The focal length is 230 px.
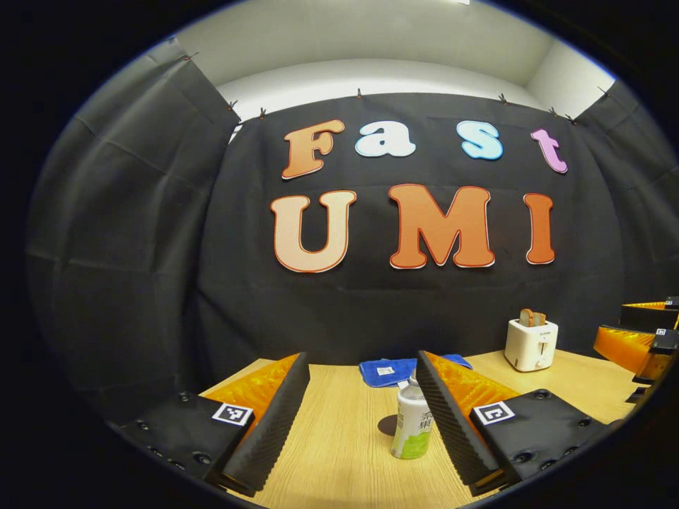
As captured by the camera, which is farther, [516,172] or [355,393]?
[516,172]

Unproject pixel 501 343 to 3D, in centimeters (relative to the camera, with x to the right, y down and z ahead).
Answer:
(58.3, 37.2, 61.0)

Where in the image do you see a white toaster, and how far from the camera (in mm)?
(531, 343), 423 mm

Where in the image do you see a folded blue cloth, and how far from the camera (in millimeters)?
(385, 371), 601 millimeters

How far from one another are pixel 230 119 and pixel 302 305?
1330mm

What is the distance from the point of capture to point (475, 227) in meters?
0.653

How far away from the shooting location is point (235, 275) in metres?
0.782

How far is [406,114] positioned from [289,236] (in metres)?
0.852

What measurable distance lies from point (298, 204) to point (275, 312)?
1.464 feet

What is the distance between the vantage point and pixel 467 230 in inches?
25.82

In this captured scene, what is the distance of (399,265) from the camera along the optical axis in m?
0.676

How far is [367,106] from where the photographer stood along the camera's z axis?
0.937 metres

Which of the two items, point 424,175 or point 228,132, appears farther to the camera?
point 228,132

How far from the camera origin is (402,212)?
27.74 inches

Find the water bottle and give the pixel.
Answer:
[411, 424]

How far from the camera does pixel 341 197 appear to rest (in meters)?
0.778

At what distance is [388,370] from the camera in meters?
0.606

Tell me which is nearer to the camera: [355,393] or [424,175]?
[355,393]

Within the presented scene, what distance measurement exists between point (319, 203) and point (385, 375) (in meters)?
0.686

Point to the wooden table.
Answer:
(346,459)

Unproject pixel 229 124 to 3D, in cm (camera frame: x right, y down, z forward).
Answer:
(-70.4, -90.5, 106.0)
